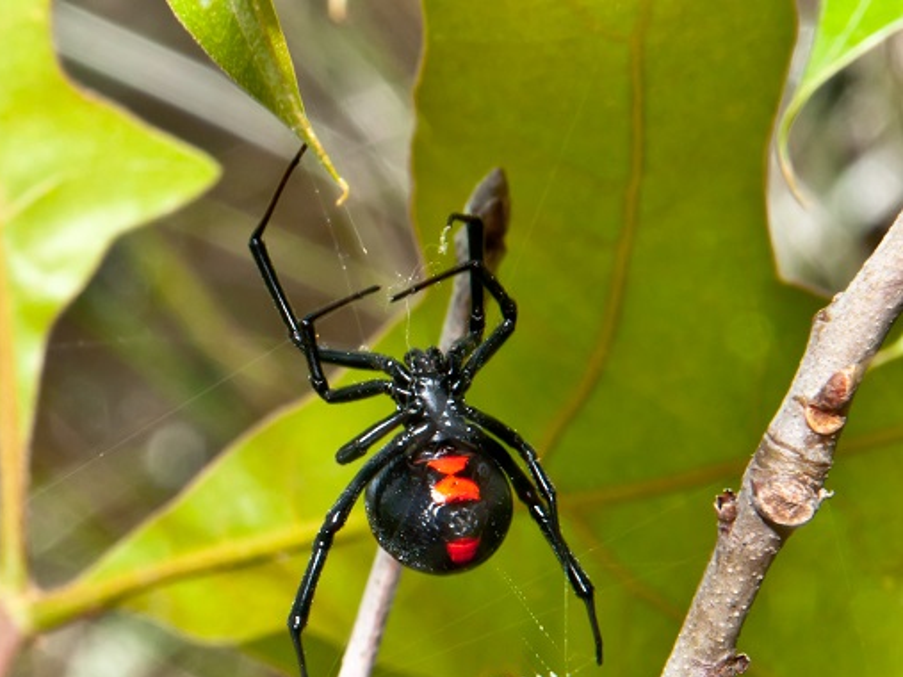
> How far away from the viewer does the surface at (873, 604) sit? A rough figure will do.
5 inches
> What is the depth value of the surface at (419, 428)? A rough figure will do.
5 inches
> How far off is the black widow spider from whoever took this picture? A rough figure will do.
5 inches
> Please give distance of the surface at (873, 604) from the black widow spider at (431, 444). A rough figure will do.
1 inch
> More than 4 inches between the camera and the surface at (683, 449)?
Yep
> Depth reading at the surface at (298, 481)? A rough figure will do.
5 inches
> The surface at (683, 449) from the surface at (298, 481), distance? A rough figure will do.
1 inch
